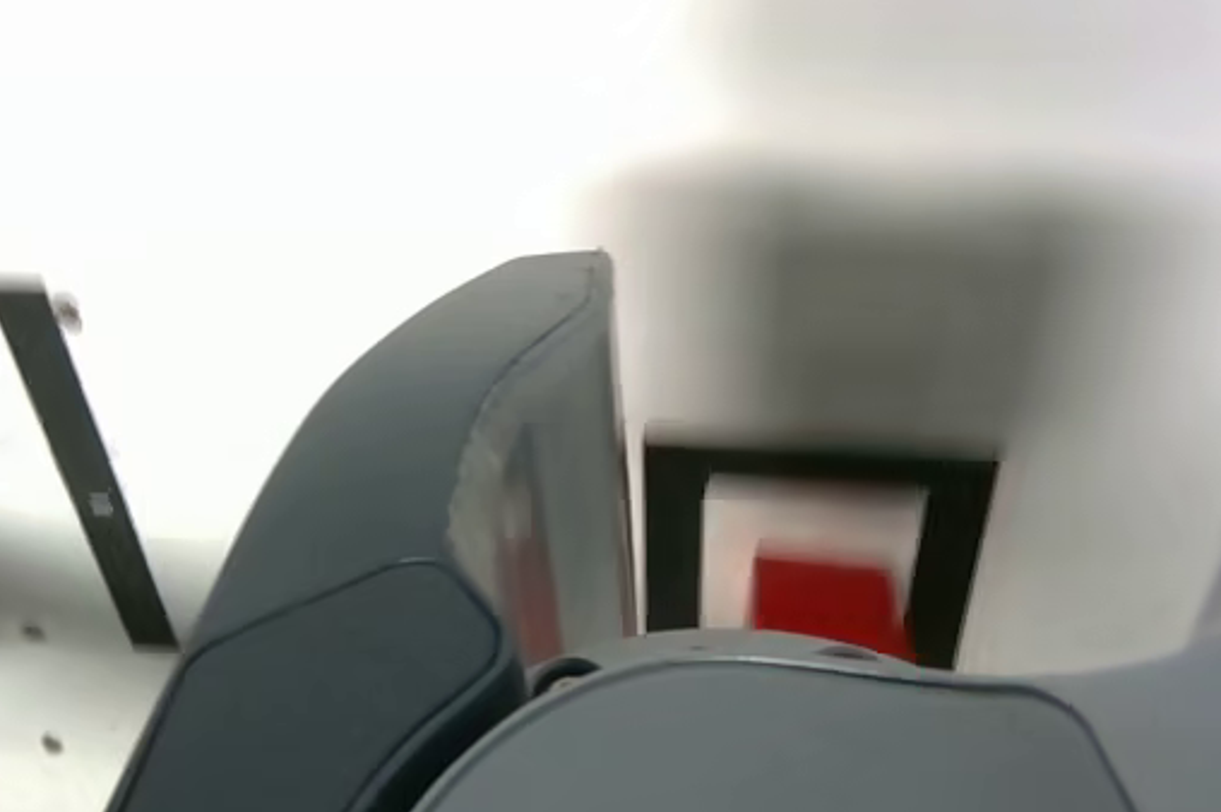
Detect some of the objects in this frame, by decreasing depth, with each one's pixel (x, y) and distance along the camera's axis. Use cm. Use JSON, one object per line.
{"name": "black strip", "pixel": [676, 479], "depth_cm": 27.0}
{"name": "red block", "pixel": [823, 599], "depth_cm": 26.9}
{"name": "black strip", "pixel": [955, 510], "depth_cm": 26.2}
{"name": "black square frame", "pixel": [957, 491], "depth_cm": 25.8}

